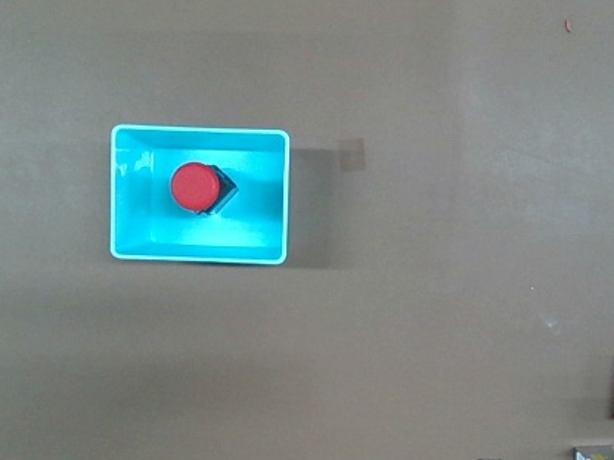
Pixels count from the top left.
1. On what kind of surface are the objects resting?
A plain brown-grey surface
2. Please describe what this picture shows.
The picture shows a rectangular cyan tray, seen from above on a plain brown-grey surface, holding an object with a round red top and a dark base.
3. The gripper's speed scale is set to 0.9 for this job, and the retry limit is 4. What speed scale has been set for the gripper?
The gripper's speed scale is set to 0.9.
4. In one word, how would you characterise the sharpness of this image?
Soft
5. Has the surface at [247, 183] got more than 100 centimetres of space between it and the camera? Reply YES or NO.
NO
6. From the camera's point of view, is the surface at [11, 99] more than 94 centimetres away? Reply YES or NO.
NO
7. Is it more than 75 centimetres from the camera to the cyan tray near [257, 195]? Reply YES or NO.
NO
